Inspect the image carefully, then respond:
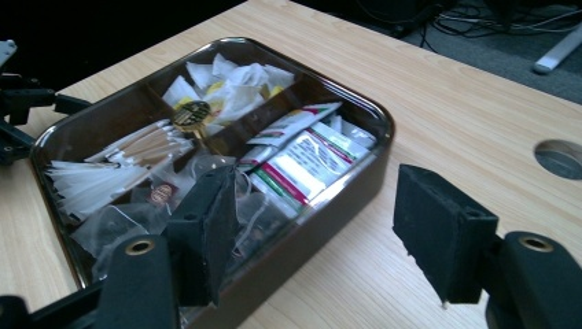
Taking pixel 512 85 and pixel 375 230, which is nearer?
pixel 375 230

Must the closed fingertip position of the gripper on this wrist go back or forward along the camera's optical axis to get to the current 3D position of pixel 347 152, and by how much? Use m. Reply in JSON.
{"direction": "forward", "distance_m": 0.124}

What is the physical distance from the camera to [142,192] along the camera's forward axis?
0.773 feet

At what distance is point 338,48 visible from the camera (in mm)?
434

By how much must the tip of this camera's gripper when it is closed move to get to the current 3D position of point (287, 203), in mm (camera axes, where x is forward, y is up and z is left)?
(104, -19, 11)

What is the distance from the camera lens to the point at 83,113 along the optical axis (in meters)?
0.296

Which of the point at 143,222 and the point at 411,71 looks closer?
the point at 143,222

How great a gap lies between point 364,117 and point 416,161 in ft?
0.250

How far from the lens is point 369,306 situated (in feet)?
0.709

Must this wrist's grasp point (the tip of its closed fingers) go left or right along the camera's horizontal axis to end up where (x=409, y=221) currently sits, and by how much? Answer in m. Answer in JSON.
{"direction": "right", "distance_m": 0.028}

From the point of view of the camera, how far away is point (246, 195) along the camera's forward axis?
220 millimetres

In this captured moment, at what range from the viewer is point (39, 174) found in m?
0.254

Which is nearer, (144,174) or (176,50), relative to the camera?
(144,174)

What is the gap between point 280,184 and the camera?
0.232 metres

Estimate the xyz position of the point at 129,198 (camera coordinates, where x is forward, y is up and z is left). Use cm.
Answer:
(23.6, -2.6, 12.8)

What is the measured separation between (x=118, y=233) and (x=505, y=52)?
6.130ft

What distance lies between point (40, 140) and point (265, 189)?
8.81 inches

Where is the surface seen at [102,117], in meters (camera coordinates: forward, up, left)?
(0.309, 0.050, 0.196)

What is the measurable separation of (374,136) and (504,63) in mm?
1600

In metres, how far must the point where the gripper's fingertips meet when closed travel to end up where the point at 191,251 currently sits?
0.055

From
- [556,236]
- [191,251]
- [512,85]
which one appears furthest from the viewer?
[512,85]

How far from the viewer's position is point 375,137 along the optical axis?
0.263 metres

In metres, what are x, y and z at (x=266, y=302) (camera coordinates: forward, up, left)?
(0.225, -0.104, 0.017)

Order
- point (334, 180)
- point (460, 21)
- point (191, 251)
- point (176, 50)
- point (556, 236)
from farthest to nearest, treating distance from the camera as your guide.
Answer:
point (460, 21), point (176, 50), point (556, 236), point (334, 180), point (191, 251)

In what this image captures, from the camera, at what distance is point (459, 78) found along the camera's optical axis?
364 mm

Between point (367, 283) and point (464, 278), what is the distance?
0.546ft

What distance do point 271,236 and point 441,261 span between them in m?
0.127
